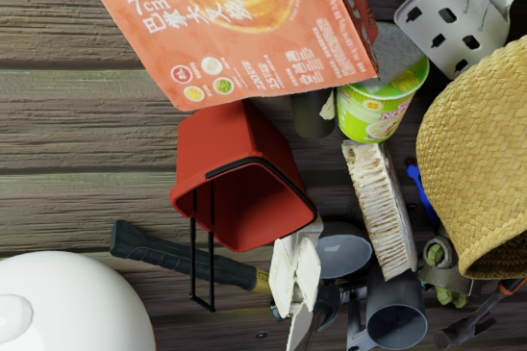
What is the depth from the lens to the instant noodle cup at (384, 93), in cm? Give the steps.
Edge pixels: (411, 40), (347, 138)
True size across the view ≈ 12.4 cm
Size in pixels = √((411 - 347)² + (138 - 40)²) = 117 px
Focal length ≈ 880 px
Depth = focal length · true size / size in pixels = 880 · 12.4 / 117 = 93.3 cm
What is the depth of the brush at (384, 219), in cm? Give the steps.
Edge pixels: (353, 140), (394, 277)
True size across the view ≈ 18.2 cm
Size in pixels = √((394 - 353)² + (277 - 140)²) = 143 px
Depth = focal length · true size / size in pixels = 880 · 18.2 / 143 = 112.0 cm
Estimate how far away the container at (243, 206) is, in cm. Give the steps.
Edge pixels: (177, 134), (214, 308)
True size across the view ≈ 19.1 cm
Size in pixels = √((214 - 177)² + (308 - 134)²) = 178 px
Depth = focal length · true size / size in pixels = 880 · 19.1 / 178 = 94.4 cm
